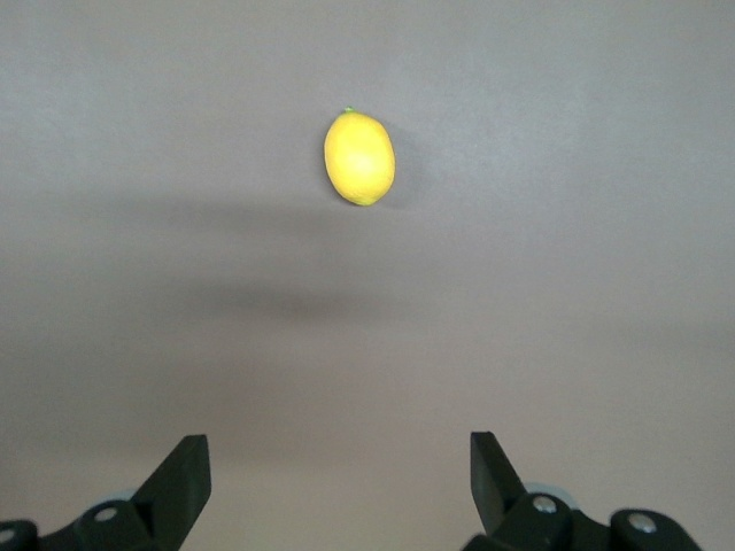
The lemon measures 6.9 cm across.
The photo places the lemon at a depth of 38.6 cm.
